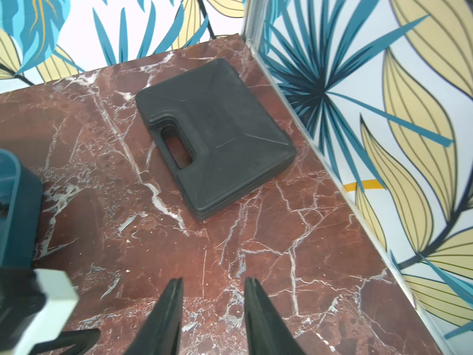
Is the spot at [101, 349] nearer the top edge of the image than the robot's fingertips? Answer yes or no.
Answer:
No.
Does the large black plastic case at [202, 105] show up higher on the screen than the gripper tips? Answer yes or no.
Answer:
Yes.
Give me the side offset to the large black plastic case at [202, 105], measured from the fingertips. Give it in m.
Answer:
Around 0.019 m left.
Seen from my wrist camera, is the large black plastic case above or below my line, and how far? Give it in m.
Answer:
You need 0.035 m up.
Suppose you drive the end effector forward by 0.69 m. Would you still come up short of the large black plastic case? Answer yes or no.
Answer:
no
